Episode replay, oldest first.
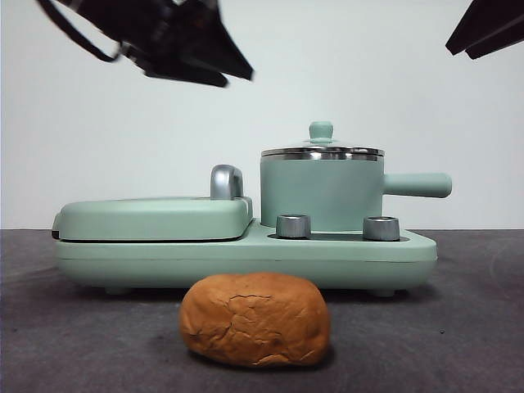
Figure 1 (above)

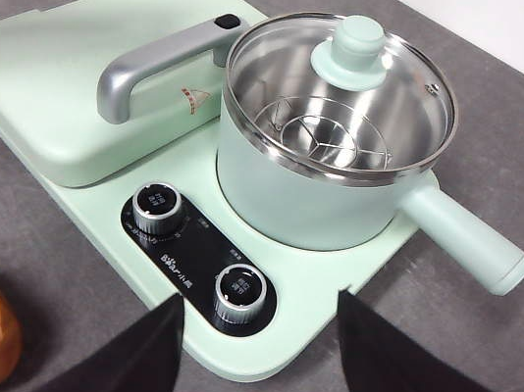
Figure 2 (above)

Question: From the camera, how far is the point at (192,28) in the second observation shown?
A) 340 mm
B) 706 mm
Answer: A

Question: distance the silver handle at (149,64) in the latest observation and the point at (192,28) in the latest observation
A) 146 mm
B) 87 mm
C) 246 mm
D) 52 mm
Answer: D

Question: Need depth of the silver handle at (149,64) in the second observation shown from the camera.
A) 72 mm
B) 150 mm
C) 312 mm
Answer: C

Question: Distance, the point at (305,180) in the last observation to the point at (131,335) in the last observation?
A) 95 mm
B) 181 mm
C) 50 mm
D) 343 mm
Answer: B

